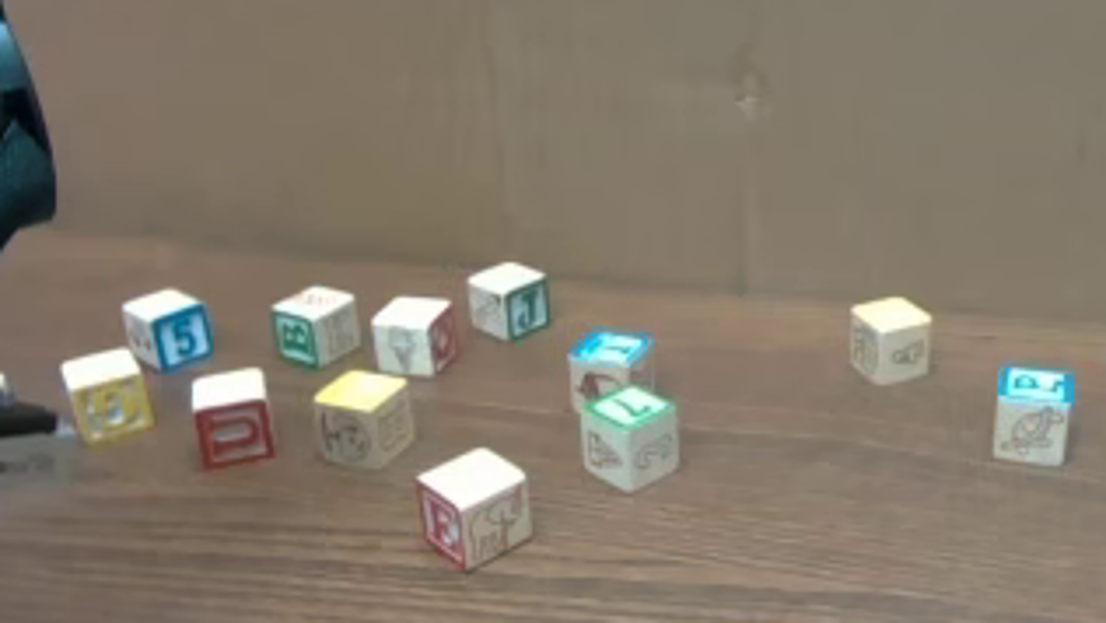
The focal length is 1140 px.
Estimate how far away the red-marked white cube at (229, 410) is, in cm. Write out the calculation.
True span ≈ 3.8 cm
Edge pixels: (223, 376), (240, 462)
Apparent span = √((240 − 223)² + (462 − 376)²) = 88 px
Distance = focal length × true span ÷ apparent span = 1140 × 3.8 ÷ 88 = 49.2 cm
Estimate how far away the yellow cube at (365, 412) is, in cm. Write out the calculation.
True span ≈ 4.1 cm
Edge pixels: (365, 372), (365, 467)
Apparent span = 467 − 372 = 95 px
Distance = focal length × true span ÷ apparent span = 1140 × 4.1 ÷ 95 = 49.2 cm
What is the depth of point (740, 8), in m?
0.584
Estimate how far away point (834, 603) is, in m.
0.400
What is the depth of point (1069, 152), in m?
0.566
